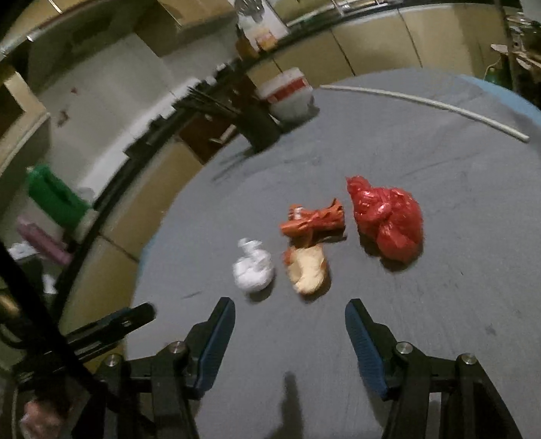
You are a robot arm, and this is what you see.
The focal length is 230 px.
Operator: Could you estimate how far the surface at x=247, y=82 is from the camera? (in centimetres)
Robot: approximately 105.3 cm
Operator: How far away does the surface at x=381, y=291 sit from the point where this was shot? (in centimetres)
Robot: approximately 16.7 cm
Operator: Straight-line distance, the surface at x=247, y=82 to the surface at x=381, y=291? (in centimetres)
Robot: approximately 119.1 cm
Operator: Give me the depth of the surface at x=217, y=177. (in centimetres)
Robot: approximately 54.3 cm
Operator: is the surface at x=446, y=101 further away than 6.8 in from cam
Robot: yes
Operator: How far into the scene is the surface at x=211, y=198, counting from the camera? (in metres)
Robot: approximately 0.483 m
